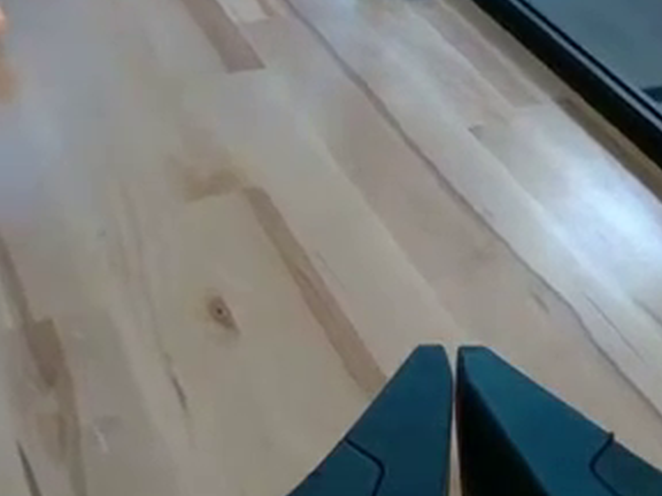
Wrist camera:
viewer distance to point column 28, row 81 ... 40.4 centimeters
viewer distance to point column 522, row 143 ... 42.7 centimeters
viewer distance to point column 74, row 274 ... 31.7 centimeters
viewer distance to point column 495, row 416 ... 8.0 centimeters
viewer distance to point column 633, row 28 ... 245.0 centimeters
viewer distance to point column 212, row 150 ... 38.5 centimeters
